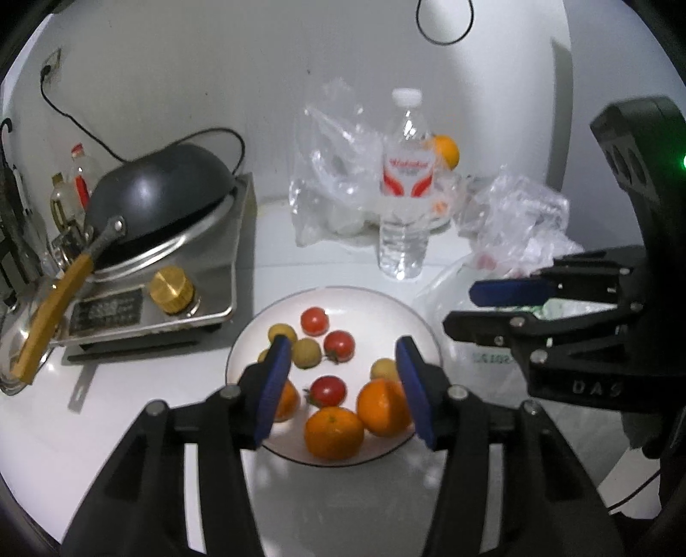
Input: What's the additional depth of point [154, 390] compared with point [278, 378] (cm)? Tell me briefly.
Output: Around 10.7 centimetres deeper.
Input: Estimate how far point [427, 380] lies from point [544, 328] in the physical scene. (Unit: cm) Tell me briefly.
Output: Straight line: 5.5 centimetres.
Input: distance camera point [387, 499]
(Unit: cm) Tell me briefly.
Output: Maybe 13.0 centimetres.
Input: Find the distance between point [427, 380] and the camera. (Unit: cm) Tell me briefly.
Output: Maybe 8.2 centimetres.
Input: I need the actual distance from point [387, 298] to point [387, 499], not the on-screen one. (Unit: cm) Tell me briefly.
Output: Just about 18.0 centimetres.
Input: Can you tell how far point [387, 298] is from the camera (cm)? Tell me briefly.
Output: I'd estimate 25.2 centimetres.
